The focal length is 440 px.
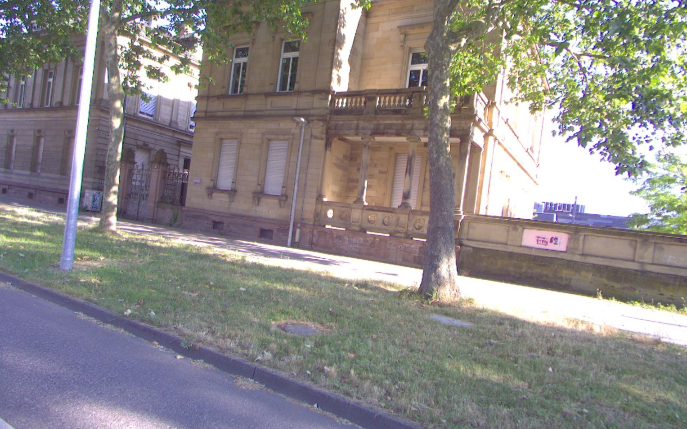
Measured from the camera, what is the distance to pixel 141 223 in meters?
20.5

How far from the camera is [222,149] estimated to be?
61.2 feet

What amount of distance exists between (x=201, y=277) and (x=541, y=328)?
5.62 metres

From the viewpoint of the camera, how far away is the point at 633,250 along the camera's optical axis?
1145cm

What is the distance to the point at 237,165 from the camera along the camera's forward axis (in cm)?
1789

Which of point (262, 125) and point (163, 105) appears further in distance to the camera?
point (163, 105)

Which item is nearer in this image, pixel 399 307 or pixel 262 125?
pixel 399 307

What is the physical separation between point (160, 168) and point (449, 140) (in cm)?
1613

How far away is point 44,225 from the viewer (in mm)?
13654

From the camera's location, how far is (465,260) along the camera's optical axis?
526 inches

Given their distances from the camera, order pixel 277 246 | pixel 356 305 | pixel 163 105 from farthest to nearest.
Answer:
pixel 163 105 > pixel 277 246 > pixel 356 305

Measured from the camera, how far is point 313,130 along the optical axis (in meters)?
16.2

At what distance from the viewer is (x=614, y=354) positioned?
583cm

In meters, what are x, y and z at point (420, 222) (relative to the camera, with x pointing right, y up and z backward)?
(2.43, -0.24, -14.17)

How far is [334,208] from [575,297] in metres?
7.94

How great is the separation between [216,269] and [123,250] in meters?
2.52

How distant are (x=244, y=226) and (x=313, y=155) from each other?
4.04 metres

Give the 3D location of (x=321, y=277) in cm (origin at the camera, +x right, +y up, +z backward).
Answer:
(-48, -130, -952)

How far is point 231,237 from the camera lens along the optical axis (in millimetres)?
17725

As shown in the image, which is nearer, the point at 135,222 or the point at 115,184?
the point at 115,184

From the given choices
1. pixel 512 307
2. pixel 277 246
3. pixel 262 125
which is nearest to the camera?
pixel 512 307

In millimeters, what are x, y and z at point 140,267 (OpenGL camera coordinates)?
(-3645, -925, -7815)

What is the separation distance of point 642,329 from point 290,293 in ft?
20.1
